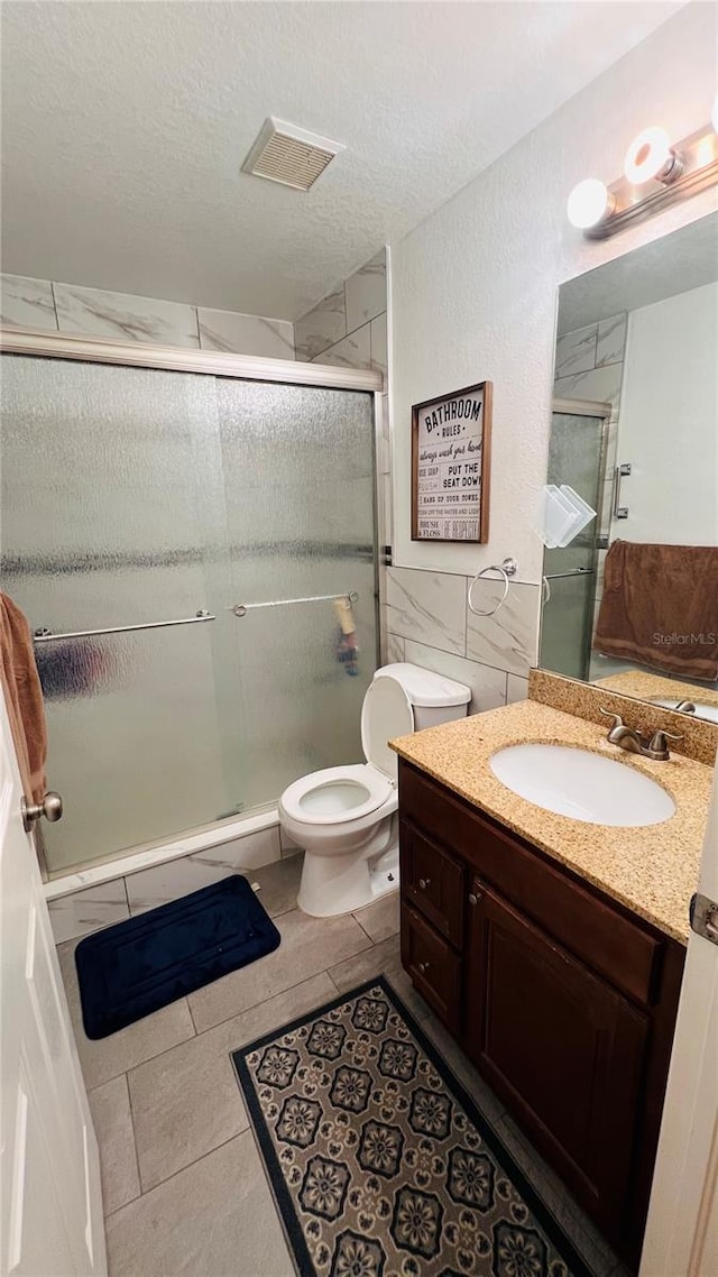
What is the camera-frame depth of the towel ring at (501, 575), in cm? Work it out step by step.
Edge pixels: (508, 558), (485, 618)
Actual size parallel to the image plane ≈ 20.1 cm
Size in pixels = √((508 - 485)² + (618 - 558)²) = 64 px
Focal length ≈ 520 px
Depth = focal length · actual size / size in pixels = 520 · 20.1 / 64 = 163.3 cm
